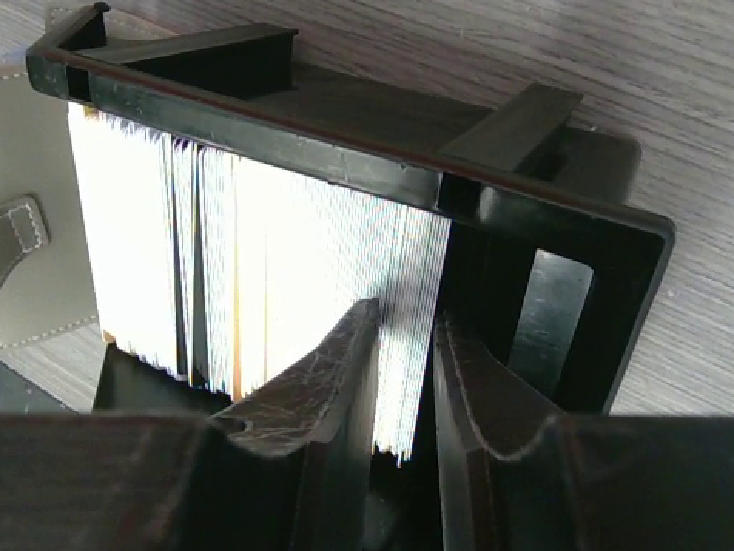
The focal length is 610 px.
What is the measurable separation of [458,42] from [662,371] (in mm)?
116

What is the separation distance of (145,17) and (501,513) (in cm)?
22.0

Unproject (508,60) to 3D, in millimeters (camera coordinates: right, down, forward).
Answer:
(39, -60, 162)

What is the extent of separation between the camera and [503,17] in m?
0.158

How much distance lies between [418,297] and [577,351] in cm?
4.0

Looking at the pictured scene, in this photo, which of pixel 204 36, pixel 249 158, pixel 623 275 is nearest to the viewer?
pixel 623 275

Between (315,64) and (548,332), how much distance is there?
12.1 cm

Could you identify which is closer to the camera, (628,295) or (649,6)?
(628,295)

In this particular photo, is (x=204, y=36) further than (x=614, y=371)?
Yes

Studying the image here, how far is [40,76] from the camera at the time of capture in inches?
5.63

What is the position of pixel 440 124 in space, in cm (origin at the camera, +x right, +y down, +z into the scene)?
(1.9, -4.0, 15.5)

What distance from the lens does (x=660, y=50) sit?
142 mm

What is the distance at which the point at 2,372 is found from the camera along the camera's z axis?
0.394 meters

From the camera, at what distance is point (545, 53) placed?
156mm

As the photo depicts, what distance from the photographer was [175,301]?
0.168m

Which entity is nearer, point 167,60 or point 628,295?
point 628,295

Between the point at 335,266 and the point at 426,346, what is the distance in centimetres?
2.9

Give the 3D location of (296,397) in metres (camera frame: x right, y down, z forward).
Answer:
(-0.010, 0.017, 0.088)

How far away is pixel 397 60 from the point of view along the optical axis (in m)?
0.178

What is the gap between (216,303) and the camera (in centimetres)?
16.3

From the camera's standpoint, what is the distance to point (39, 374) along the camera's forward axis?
0.372 m

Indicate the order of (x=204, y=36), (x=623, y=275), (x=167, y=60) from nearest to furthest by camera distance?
(x=623, y=275)
(x=167, y=60)
(x=204, y=36)
